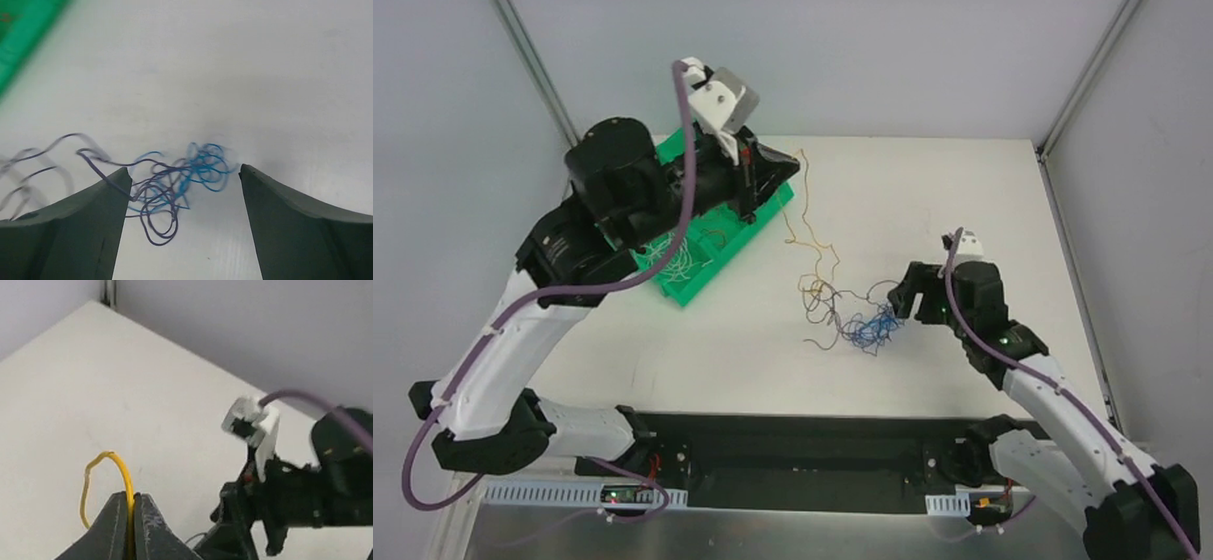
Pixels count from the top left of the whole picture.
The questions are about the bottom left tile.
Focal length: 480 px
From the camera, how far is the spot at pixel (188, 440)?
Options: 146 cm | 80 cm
80 cm

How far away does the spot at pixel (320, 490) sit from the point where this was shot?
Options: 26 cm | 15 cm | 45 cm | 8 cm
45 cm

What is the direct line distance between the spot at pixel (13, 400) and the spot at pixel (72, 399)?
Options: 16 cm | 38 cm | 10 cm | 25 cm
10 cm

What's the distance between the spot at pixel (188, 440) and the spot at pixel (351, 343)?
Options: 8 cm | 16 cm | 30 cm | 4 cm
30 cm

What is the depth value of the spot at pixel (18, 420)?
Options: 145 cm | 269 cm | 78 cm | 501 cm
78 cm

